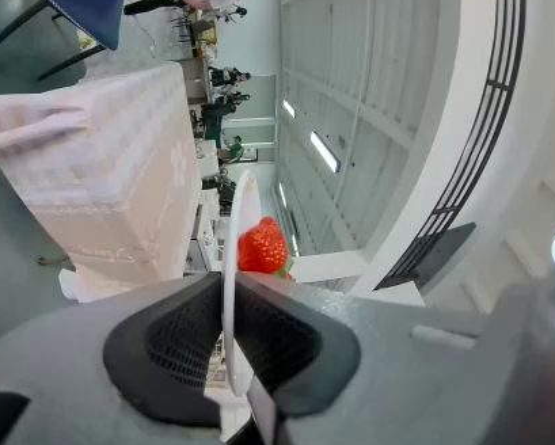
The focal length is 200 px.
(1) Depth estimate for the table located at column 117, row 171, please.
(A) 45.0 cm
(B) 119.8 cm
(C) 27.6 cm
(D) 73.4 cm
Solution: C
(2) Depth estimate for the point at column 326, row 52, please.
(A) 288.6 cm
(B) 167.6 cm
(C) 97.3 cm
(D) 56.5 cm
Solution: A
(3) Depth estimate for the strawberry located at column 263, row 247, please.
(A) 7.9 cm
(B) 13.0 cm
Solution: B
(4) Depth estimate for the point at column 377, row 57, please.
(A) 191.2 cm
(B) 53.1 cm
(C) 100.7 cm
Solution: A
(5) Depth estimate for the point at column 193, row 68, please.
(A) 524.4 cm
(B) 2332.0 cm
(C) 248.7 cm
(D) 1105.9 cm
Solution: C
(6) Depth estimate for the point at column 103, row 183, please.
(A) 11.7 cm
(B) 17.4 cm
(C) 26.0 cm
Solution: C
